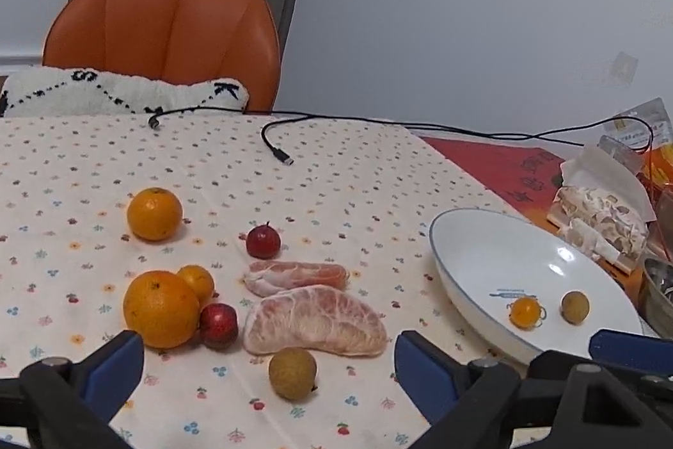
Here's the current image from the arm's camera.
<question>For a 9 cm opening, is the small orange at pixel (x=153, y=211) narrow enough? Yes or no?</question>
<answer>Yes.</answer>
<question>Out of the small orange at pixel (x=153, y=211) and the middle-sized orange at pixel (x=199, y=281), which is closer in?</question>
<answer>The middle-sized orange.</answer>
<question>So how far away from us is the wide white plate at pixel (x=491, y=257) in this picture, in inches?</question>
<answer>Around 15.7 in.</answer>
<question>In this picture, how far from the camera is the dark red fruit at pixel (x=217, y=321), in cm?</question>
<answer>Around 25.0 cm.</answer>
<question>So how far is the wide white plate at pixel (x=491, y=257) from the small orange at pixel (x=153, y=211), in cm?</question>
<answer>Around 29.3 cm.</answer>
